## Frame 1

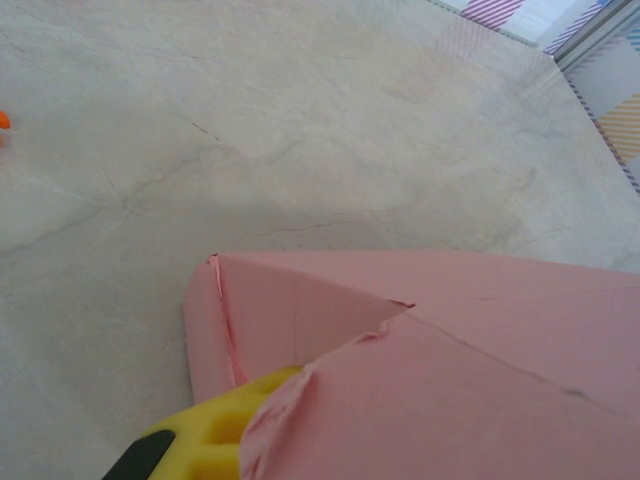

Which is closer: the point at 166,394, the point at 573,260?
The nearer one is the point at 166,394.
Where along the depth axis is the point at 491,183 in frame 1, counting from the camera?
Depth: 35.4 centimeters.
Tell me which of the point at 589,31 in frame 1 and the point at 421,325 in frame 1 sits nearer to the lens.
The point at 421,325 in frame 1 sits closer.
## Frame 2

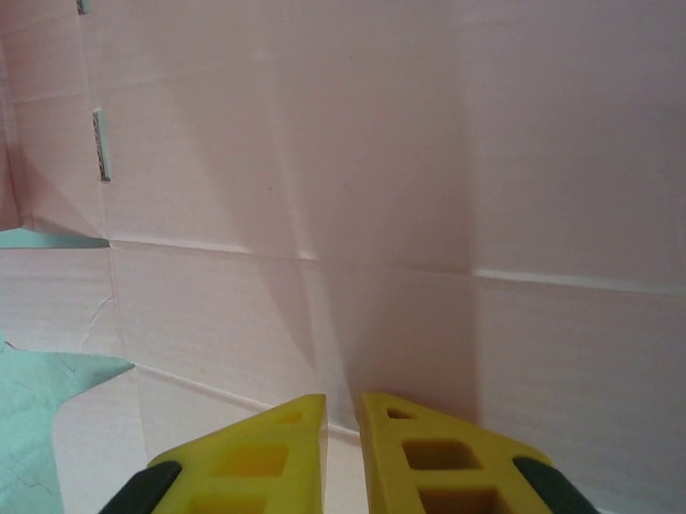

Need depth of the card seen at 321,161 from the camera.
Depth: 8.5 centimeters.
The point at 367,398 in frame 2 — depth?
8.6 centimeters, roughly.
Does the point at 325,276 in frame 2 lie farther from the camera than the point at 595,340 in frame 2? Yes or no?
Yes
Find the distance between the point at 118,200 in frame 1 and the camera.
That's 18.3 centimeters.
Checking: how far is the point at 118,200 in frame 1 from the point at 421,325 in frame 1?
Best guess: 16.1 centimeters.
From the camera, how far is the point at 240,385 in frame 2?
Somewhere near 11.1 centimeters.
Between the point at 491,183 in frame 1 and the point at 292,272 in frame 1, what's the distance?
Approximately 30.3 centimeters.
